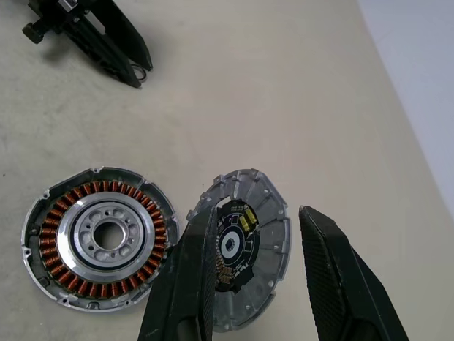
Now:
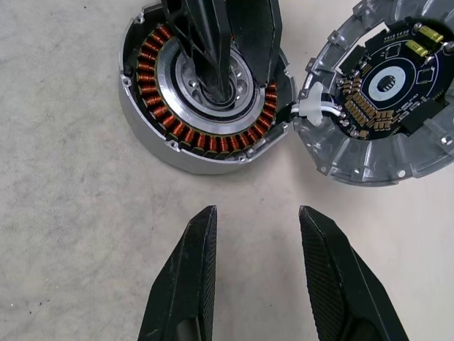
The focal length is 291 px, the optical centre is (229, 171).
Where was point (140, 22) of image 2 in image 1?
[46, 197]
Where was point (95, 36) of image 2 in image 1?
[10, 199]
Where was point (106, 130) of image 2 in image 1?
[10, 284]
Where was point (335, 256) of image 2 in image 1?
on the gripper
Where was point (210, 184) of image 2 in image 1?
[106, 318]
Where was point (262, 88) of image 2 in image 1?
[152, 230]
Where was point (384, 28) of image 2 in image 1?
[231, 199]
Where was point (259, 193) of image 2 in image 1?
hidden
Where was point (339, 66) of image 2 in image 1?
hidden
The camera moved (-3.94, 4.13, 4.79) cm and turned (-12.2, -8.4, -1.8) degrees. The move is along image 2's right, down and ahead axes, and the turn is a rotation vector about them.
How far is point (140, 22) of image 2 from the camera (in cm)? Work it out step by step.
Match in image 1: (46, 197)
Lens distortion: small
Without the rotation = (46, 197) rotated by (12.2, 8.4, 1.8) degrees = (100, 130)
Shift in y = 130 − 22 = 108 px
Pixels from centre = 130 − 171 = -41 px
Depth = (focal length × move down − pixels from centre × move ahead) ÷ shift = (291 × 4.13 − (-41) × 4.79) ÷ 108 = (1201.83 − (-196.39)) ÷ 108 = 1398.22 ÷ 108 = 12.9 cm
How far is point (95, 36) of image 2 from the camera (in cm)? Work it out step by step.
Match in image 1: (10, 199)
Lens distortion: too large to triangulate
Depth ≈ 14.2 cm
